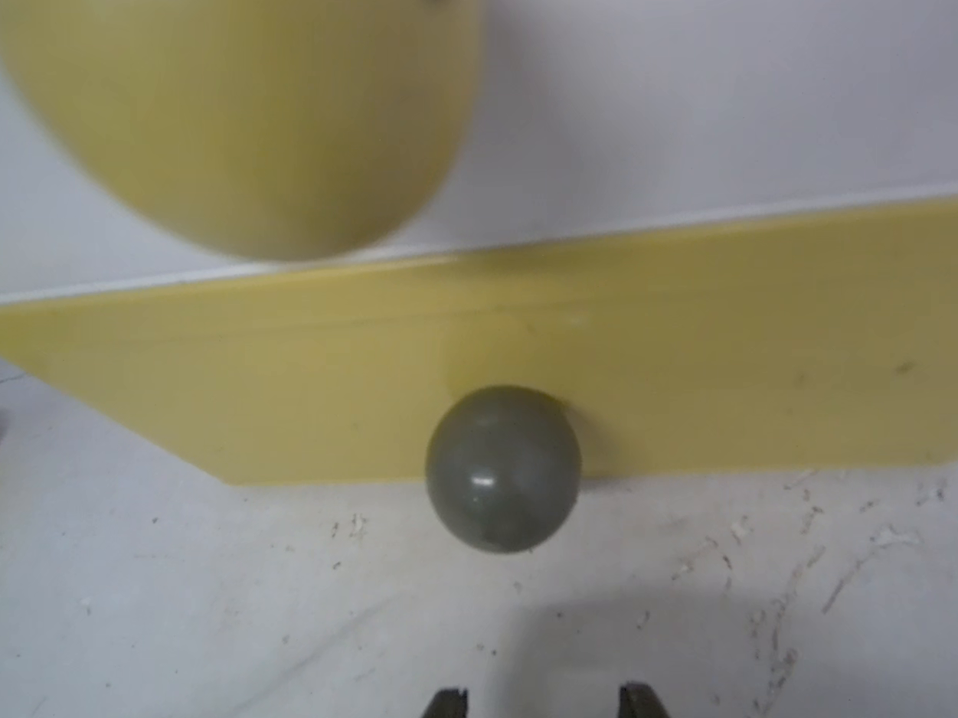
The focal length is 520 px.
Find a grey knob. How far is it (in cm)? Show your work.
Position in the image: (503, 462)
Endpoints: (426, 469), (580, 469)
Size in the image = 580 - 426 = 154 px
Actual size ≈ 2.7 cm
Distance = focal length × actual size / size in the image = 520 × 2.7 / 154 = 9.1 cm
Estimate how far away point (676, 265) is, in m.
0.067
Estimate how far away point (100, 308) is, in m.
0.081
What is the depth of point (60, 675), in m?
0.134
